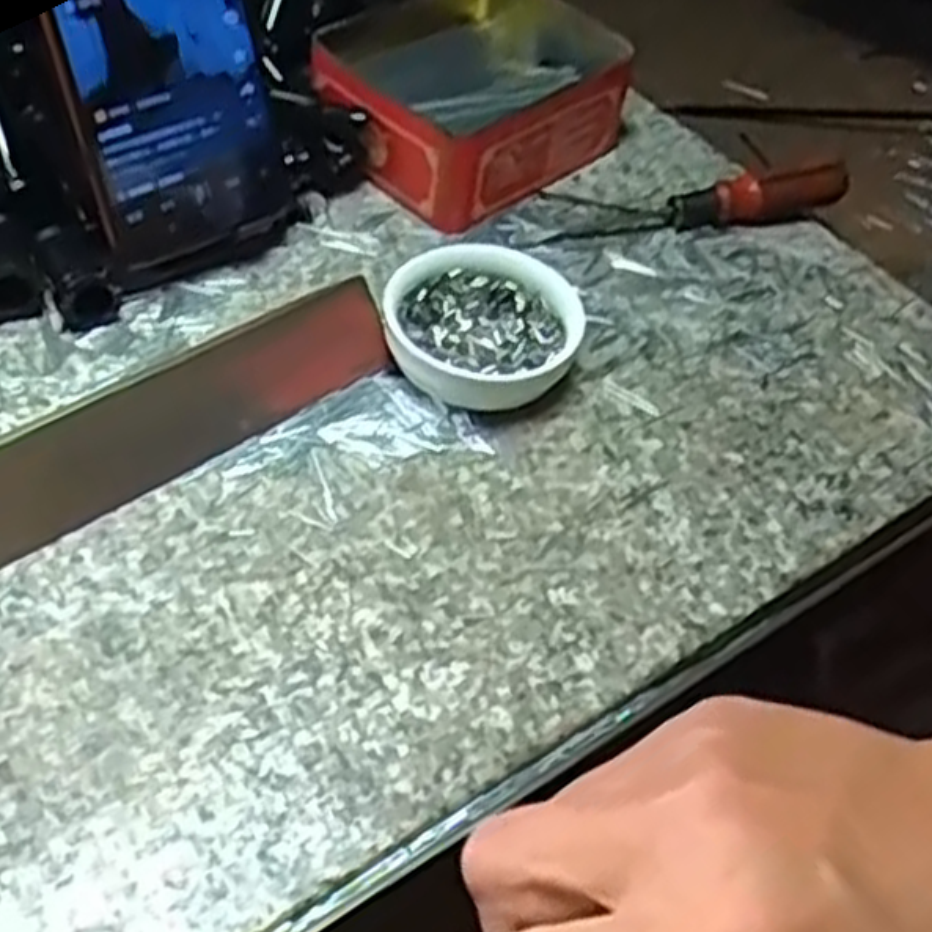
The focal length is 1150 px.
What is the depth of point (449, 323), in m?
0.42
